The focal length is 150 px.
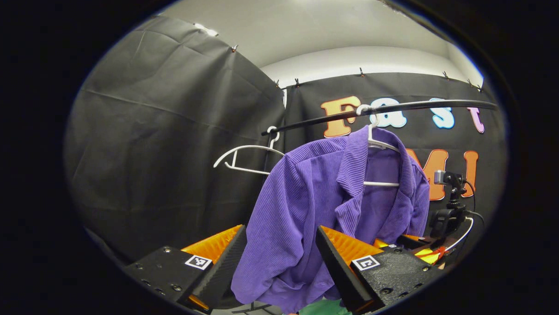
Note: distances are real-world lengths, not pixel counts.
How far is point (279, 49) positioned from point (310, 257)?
259.2cm

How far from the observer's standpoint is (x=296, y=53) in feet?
5.87

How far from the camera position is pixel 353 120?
29.87 inches

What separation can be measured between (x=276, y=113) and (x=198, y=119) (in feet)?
1.99

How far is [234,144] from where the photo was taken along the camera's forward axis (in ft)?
2.21

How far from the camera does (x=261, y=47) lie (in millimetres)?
1655

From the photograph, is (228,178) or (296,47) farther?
(296,47)

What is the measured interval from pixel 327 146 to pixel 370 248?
205mm

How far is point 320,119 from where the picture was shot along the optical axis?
0.36 m

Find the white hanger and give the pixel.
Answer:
(381, 147)

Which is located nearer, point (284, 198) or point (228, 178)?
point (284, 198)

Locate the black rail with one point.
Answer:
[405,108]

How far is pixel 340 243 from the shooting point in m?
0.10

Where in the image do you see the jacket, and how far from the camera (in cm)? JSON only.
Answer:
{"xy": [322, 206], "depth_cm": 23.7}

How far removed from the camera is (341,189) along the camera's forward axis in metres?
0.22

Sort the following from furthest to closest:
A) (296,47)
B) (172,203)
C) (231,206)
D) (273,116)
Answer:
1. (296,47)
2. (273,116)
3. (231,206)
4. (172,203)

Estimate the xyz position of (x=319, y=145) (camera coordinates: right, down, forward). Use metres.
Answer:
(0.072, -0.024, 0.259)

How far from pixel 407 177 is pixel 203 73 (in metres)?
0.83

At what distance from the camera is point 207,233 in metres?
0.49

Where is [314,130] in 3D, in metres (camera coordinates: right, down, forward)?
(0.223, -0.195, 0.922)
